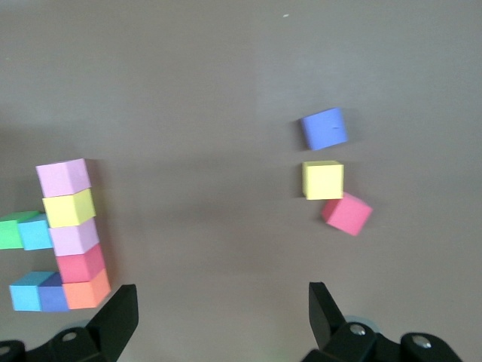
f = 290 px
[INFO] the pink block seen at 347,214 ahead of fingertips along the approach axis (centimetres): 36.6
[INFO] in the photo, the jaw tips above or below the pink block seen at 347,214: below
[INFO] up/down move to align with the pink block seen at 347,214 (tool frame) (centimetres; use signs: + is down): +4.2
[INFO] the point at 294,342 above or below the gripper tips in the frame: below
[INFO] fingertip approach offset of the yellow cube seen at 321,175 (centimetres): 35.8
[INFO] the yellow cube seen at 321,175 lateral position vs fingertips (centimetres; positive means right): +15.4
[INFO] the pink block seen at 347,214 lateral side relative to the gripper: right
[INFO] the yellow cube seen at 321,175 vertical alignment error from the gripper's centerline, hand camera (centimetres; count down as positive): -3.0
